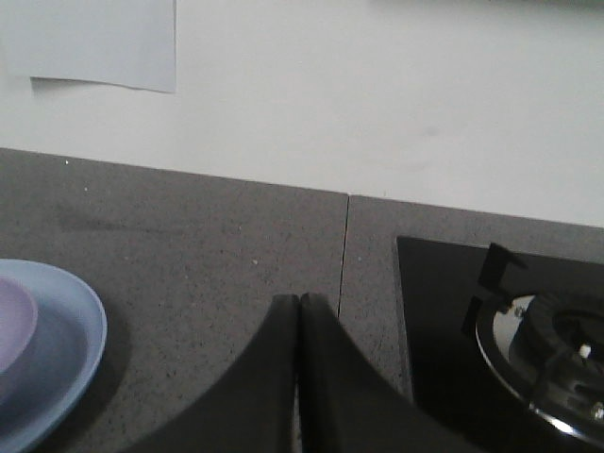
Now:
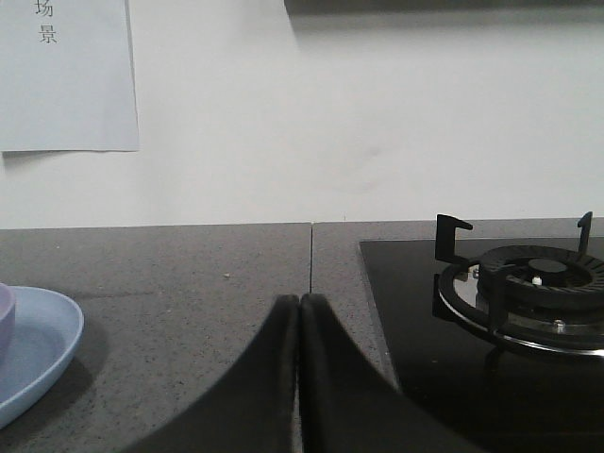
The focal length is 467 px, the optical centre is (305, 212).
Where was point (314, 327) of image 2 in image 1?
on the gripper
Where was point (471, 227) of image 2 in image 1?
[524, 265]
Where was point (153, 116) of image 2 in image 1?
[192, 57]
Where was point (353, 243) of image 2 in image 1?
[390, 234]
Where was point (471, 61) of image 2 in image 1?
[566, 44]
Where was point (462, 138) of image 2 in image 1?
[534, 130]
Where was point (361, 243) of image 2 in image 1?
[399, 239]
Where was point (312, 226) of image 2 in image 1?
[349, 200]
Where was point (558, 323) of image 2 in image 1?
[599, 407]
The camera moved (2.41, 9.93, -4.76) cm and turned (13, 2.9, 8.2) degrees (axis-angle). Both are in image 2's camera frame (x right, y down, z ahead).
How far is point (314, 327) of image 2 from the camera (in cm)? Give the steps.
Match in image 1: it moves with the camera, so can't triangulate
Depth by eye ≈ 9.7 cm
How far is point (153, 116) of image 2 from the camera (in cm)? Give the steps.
Match in image 1: (192, 57)
Lens distortion: small
Without the rotation = (192, 57) rotated by (-13, -2.9, -8.2) degrees = (159, 185)
Parallax in y = 185 - 116 = 69 px
Pixels from centre = 185 - 212 = -27 px
Depth = (focal length * move down - pixels from centre * move ahead) / parallax = (467 * 9.93 - (-27) * (-4.76)) / 69 = (4637.31 - 128.52) / 69 = 4508.79 / 69 = 65.3 cm
